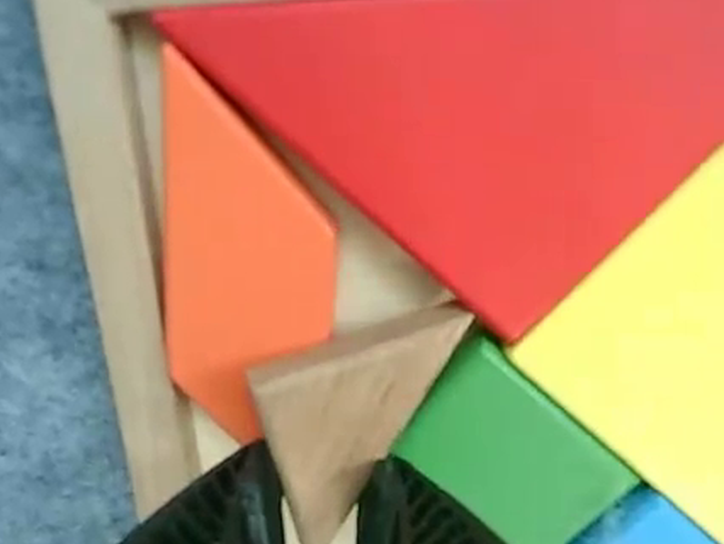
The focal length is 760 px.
In this image, the depth of the spot at (405, 430) is roughly 12.2 centimeters.
Measured in 3D, the distance from the tan triangle at (347, 402) to the spot at (405, 430) is 1.3 centimeters.
The tan triangle at (347, 402) appears at a camera distance of 11.5 centimeters.
From where the picture was taken, the spot at (330, 345) is about 11.9 centimeters away.
The image puts the spot at (670, 453) at a depth of 12.0 centimeters.
